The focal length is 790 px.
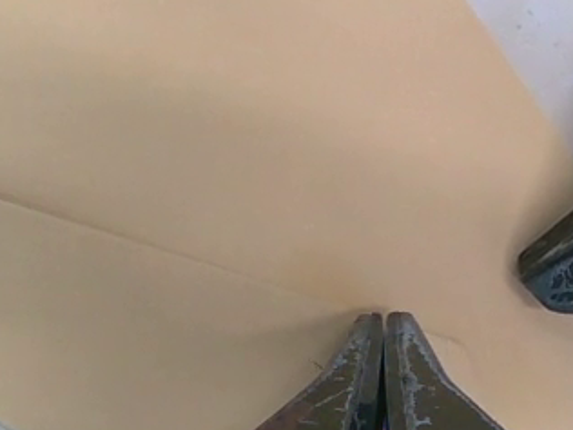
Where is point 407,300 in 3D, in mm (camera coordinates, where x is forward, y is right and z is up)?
(157, 25, -17)

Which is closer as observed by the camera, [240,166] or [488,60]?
[240,166]

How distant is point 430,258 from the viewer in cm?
15.9

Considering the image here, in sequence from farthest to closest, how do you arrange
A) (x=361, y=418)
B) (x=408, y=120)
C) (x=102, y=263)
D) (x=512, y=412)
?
(x=512, y=412) → (x=408, y=120) → (x=102, y=263) → (x=361, y=418)

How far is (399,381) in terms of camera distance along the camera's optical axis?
105 mm

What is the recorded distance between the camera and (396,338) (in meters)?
0.128

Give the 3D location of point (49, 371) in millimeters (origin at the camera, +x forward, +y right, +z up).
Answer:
(127, -36, -24)

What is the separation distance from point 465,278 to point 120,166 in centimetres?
7.6

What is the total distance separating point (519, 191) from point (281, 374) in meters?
0.066

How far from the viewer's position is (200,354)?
0.138 m

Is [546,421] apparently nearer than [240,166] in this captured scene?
No

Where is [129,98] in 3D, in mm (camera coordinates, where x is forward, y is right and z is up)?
(127, -24, 18)

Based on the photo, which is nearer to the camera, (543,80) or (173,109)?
(173,109)

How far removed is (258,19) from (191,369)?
61 millimetres

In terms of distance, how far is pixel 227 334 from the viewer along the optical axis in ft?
0.460

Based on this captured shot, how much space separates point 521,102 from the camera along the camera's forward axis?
164 mm

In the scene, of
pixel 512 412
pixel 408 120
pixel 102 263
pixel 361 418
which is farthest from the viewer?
pixel 512 412

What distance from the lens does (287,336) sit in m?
0.146

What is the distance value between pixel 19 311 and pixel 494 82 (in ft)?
0.327

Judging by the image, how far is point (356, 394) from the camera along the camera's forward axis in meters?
0.101

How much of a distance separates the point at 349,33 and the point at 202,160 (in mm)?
36

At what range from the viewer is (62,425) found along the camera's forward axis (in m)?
0.129
